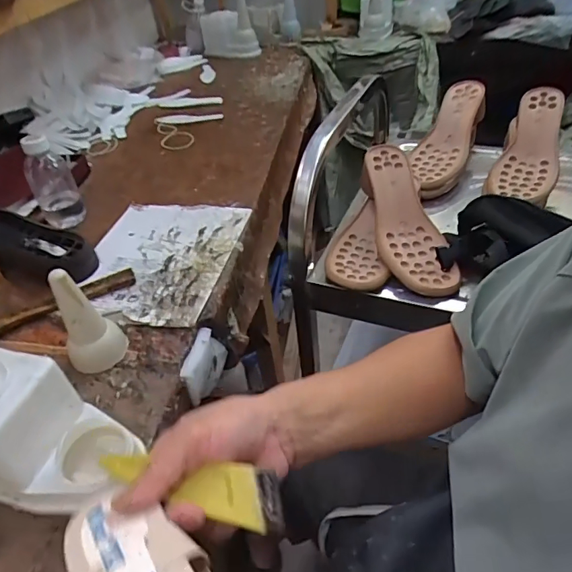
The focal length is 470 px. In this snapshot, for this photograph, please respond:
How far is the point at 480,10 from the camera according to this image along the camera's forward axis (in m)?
1.64

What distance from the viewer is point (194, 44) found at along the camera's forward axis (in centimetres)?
175.4

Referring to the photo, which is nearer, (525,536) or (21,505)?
(525,536)

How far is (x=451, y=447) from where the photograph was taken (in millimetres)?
407

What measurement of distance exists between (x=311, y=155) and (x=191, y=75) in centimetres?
101.1

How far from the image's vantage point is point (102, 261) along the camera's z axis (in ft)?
2.51

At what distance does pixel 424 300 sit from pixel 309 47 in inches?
51.18

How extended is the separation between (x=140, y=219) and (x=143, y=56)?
92.7cm

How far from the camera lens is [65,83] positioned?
126.6 centimetres

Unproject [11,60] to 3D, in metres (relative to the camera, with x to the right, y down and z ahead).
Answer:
(-0.614, -0.504, 1.049)

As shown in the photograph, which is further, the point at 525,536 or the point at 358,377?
the point at 358,377

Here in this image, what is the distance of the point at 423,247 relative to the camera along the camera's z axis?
2.054 ft

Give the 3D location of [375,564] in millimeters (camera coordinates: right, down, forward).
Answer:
(93, 287, 483)

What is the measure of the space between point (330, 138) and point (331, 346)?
2.892ft

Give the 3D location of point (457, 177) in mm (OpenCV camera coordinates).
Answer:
(279, -176, 764)

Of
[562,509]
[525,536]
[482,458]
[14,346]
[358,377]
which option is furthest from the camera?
[14,346]

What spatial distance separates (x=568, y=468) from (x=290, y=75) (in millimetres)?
1357

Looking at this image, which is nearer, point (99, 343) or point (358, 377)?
point (358, 377)

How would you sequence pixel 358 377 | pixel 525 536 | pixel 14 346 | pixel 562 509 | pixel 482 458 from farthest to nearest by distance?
1. pixel 14 346
2. pixel 358 377
3. pixel 482 458
4. pixel 525 536
5. pixel 562 509

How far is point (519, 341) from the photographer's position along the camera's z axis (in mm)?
331

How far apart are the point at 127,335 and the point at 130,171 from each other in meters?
0.47

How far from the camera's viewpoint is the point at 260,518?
0.28 meters

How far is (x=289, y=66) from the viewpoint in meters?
1.45
